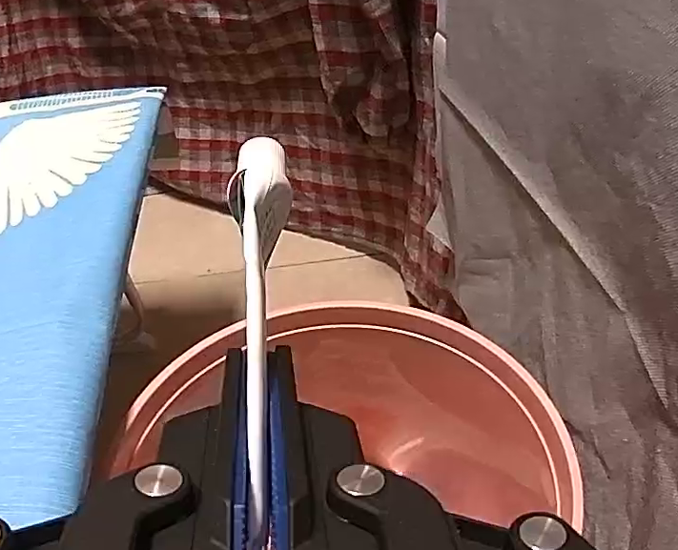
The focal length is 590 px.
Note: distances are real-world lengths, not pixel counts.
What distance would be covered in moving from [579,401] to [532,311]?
0.072m

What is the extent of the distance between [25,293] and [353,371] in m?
0.218

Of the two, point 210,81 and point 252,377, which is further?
point 210,81

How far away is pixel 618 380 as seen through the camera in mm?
258

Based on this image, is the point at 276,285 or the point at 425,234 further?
the point at 276,285

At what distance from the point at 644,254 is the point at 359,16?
0.363m

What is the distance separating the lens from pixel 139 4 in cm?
66.5

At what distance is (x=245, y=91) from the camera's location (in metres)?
0.728

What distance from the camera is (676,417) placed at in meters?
0.209

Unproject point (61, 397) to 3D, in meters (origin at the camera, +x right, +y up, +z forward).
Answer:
(-0.134, -0.062, 0.260)

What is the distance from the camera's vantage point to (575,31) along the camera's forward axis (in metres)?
0.245

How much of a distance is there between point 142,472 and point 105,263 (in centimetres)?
27.6

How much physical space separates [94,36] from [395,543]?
868 mm

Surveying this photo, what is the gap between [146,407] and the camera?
321mm

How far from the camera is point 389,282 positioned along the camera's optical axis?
0.765 metres

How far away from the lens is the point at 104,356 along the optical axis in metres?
0.290

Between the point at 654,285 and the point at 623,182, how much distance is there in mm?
46

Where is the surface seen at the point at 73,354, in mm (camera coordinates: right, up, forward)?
(-136, -43, 281)

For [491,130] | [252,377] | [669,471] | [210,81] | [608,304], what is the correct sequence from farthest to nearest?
[210,81] > [491,130] > [608,304] > [669,471] > [252,377]

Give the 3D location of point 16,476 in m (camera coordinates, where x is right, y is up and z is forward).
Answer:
(-0.143, -0.096, 0.227)

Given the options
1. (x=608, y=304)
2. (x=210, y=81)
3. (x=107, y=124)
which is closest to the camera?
(x=608, y=304)

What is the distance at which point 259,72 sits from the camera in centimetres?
68.9

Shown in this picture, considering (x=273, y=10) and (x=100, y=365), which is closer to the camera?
(x=100, y=365)
